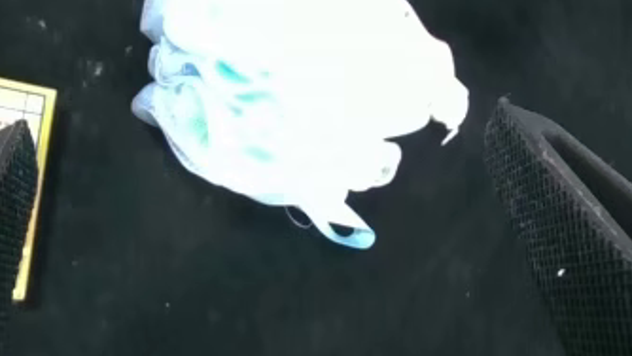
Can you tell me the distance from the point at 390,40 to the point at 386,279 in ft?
0.468

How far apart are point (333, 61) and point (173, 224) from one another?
11.4 cm

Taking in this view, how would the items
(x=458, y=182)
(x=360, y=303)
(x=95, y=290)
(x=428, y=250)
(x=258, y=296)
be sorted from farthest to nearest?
(x=458, y=182)
(x=428, y=250)
(x=360, y=303)
(x=258, y=296)
(x=95, y=290)

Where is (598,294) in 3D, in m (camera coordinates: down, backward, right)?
(0.016, -0.096, 0.040)

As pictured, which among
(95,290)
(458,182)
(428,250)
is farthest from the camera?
(458,182)

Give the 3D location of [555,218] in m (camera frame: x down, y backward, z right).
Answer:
(0.006, -0.105, 0.037)

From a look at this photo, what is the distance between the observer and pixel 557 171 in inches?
4.13

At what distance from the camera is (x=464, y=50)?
452mm

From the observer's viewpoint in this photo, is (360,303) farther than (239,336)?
Yes

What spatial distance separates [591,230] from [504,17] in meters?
0.420

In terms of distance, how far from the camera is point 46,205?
0.892 ft

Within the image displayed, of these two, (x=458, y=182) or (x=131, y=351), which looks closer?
(x=131, y=351)

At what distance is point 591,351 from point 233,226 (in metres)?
0.237

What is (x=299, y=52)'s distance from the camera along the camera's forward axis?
258 millimetres

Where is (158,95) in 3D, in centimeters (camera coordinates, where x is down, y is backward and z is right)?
(-3.7, -26.9, -7.2)

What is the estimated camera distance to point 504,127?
12.0 cm

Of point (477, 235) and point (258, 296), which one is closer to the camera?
point (258, 296)

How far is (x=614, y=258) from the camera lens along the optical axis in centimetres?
9.2

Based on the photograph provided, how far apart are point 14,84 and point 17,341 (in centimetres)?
11.5

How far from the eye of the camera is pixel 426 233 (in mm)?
388

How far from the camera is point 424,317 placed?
37.0 cm

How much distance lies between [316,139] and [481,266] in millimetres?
181

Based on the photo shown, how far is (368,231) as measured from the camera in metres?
0.349
